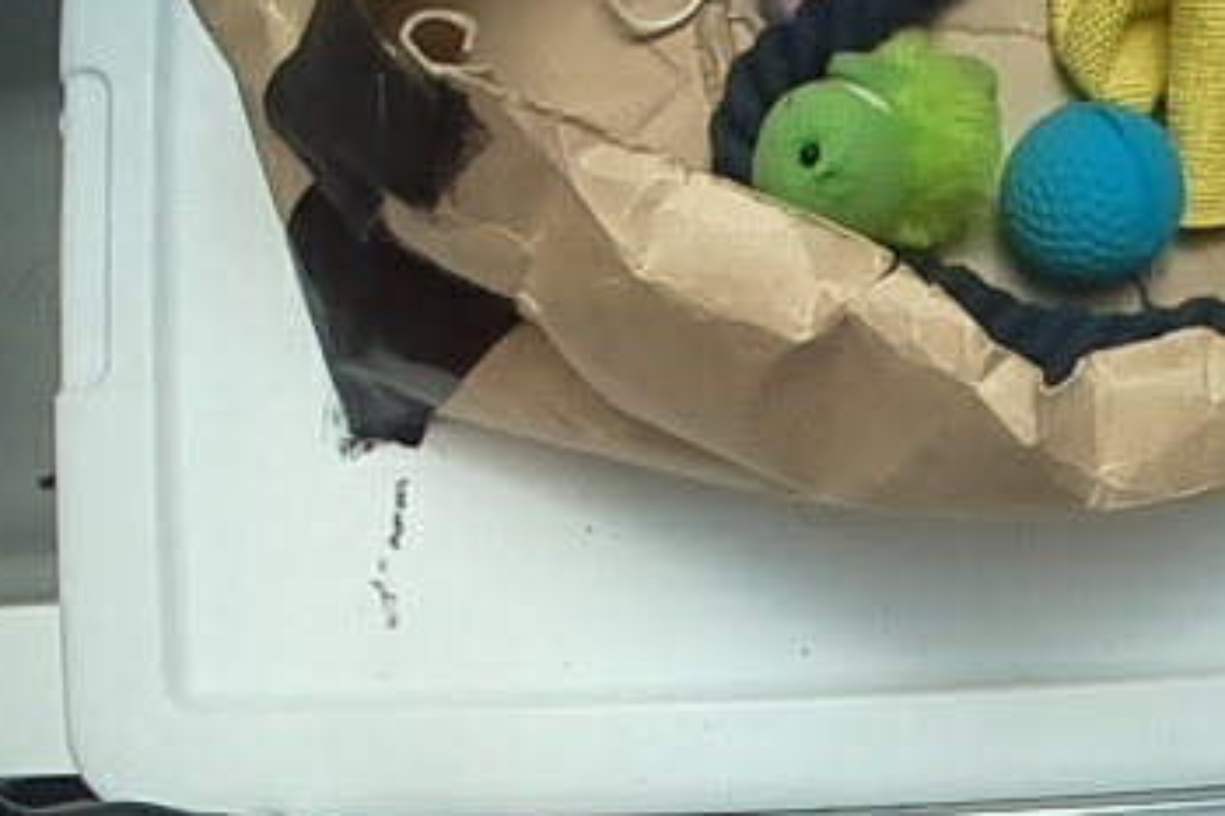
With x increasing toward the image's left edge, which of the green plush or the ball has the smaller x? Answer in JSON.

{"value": "the ball"}

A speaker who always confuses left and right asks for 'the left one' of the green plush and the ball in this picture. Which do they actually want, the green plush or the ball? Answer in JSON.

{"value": "the ball"}

